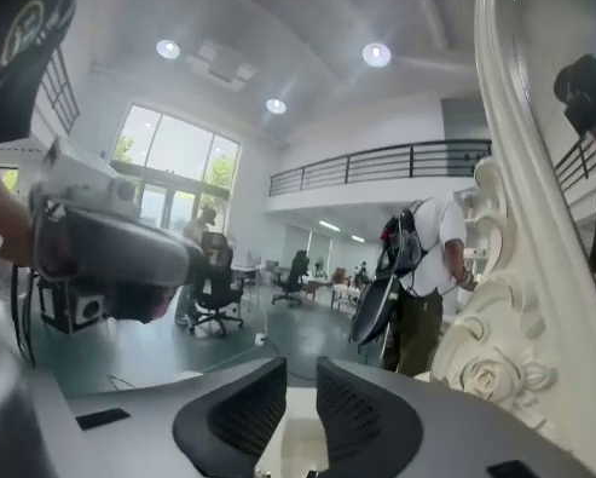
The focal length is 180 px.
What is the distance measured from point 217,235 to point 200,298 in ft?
2.375

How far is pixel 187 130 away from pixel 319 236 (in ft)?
16.267

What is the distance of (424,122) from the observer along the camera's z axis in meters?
3.070

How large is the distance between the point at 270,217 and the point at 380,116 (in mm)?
4116

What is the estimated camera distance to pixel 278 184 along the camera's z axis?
18.243 ft

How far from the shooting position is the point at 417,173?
3.083 metres

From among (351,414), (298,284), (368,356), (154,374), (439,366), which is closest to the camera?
(351,414)

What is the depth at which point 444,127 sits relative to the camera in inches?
111.56

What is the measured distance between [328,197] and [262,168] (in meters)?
2.538

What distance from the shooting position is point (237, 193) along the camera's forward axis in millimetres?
5227

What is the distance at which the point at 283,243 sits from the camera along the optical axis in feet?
20.433

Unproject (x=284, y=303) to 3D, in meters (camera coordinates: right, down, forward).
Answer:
(-0.283, 1.306, 3.593)

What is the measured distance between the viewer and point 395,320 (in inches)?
37.39

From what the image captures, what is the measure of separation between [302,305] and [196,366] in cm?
262.3

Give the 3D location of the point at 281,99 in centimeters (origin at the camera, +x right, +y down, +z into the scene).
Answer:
(-46.7, -360.6, 427.2)

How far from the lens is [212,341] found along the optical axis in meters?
1.674

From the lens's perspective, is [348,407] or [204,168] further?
[204,168]

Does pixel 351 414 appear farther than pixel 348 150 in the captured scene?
No

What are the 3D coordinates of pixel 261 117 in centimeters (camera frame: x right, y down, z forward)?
(-106.5, -352.2, 493.4)

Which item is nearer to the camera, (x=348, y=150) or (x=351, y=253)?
(x=348, y=150)

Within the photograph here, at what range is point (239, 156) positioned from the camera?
513.6cm

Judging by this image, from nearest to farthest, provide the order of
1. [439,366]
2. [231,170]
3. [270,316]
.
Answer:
1. [439,366]
2. [270,316]
3. [231,170]

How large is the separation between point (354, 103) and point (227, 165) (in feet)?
12.257
